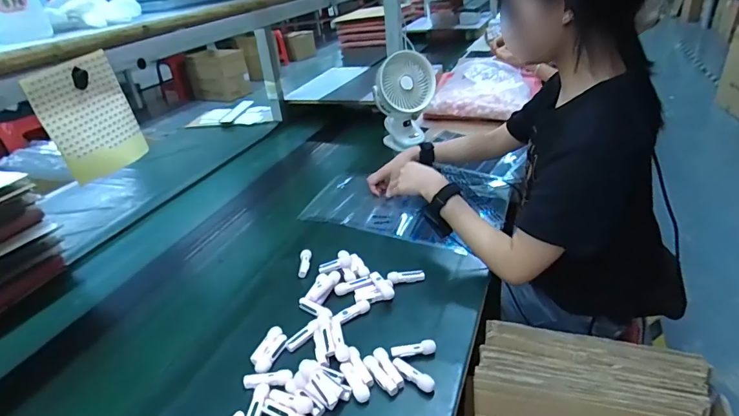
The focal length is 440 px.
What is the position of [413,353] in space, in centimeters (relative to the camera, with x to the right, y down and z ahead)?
(6.2, 20.7, 62.1)

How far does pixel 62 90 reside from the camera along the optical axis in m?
0.456

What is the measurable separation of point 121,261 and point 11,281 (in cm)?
19.4

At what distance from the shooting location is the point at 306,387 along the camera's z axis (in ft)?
1.860

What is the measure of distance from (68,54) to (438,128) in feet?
3.445

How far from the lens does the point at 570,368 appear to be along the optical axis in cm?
64.1

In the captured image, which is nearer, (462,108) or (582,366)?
(582,366)

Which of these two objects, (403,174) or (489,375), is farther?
(403,174)

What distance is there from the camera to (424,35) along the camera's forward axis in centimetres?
275.6

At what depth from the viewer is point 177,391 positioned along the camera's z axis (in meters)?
0.601

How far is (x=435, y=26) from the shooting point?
2.620m

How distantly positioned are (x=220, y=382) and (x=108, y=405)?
158 millimetres

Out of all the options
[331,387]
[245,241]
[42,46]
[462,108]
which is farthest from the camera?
[462,108]

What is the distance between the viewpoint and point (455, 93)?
53.34 inches

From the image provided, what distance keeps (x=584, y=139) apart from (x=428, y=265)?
0.347 metres

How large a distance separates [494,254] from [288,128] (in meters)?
0.986

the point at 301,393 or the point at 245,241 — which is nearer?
the point at 301,393

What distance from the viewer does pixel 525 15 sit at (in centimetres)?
65.8

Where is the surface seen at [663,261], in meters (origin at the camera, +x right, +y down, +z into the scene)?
(0.570, 0.103, 0.843)

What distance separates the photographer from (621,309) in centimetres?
79.4

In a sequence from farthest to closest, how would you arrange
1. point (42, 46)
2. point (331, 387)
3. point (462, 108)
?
1. point (462, 108)
2. point (331, 387)
3. point (42, 46)

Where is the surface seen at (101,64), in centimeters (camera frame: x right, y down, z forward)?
(-30.0, -16.0, 48.7)

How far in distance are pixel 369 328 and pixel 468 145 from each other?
57.1cm
